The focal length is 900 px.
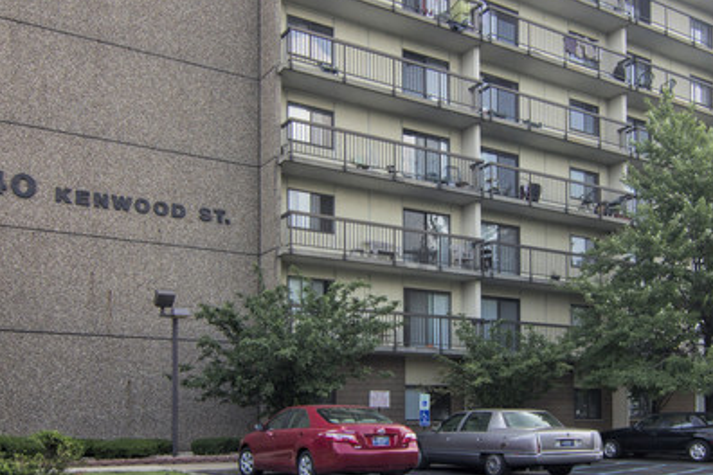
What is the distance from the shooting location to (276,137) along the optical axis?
24.3m

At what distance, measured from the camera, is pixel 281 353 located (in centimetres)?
1950

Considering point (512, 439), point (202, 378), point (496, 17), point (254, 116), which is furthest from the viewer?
point (496, 17)

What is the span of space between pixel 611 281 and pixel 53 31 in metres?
16.8

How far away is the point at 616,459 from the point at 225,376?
36.3 feet

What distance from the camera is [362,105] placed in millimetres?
26834

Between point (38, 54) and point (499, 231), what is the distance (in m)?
14.9

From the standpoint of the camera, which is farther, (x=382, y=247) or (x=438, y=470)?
(x=382, y=247)

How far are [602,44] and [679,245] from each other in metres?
11.1

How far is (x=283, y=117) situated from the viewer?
2526 cm

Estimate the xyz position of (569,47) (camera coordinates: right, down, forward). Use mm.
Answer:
(7546, -6718, 31606)

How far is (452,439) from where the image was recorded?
18415 millimetres

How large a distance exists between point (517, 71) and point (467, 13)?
3754 millimetres

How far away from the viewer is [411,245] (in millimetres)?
26933

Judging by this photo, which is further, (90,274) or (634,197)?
(634,197)

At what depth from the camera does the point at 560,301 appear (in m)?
30.6

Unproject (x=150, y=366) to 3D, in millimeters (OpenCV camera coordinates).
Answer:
(-5072, 3181, 22622)

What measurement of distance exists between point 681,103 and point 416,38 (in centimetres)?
1234

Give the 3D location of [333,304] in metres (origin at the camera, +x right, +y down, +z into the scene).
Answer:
(-0.52, 1.58, 21.20)

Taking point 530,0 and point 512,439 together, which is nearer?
point 512,439

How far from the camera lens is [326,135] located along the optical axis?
84.3 ft

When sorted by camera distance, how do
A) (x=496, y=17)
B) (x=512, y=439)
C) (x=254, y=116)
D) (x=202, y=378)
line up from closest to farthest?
(x=512, y=439) < (x=202, y=378) < (x=254, y=116) < (x=496, y=17)

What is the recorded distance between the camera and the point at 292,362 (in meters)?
20.3
